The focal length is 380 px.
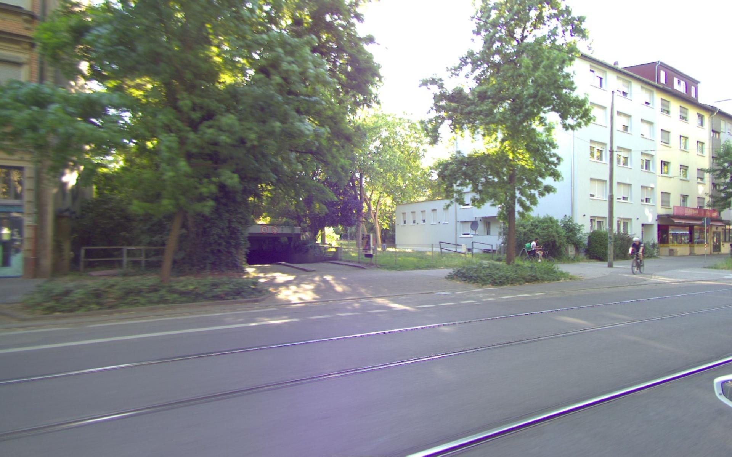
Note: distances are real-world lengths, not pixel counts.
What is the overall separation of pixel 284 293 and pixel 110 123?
574 cm

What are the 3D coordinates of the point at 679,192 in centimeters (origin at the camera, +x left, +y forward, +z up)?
(-3130, 3775, 373)

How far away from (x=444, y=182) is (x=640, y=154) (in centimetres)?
2816

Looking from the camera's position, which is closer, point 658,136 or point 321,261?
point 321,261

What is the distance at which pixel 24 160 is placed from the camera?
1235 centimetres

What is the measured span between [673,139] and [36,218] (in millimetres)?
48013

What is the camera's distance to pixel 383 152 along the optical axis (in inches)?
1531

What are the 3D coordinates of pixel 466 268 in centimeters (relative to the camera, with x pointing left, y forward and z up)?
(-377, 1451, -137)

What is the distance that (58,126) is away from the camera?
742 centimetres

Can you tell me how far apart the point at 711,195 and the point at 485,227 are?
2189 centimetres

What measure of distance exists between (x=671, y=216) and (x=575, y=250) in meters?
13.7

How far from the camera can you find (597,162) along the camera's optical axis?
29.4 metres

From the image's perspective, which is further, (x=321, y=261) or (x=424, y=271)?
(x=321, y=261)

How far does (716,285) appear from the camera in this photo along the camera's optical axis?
12.3 m

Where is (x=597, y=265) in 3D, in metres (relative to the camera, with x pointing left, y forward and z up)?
(-12.50, 20.52, -1.81)

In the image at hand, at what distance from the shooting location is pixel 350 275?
14.9m

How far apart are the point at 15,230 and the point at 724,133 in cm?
6196

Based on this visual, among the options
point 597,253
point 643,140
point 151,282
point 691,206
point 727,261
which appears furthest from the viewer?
point 691,206

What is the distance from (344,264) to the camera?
19.9 m

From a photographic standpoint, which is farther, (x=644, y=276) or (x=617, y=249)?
(x=617, y=249)

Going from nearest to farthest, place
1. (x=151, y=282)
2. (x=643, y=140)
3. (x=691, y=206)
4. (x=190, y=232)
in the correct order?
(x=151, y=282)
(x=190, y=232)
(x=643, y=140)
(x=691, y=206)

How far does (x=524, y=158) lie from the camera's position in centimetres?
1429

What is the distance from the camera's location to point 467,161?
1508 cm
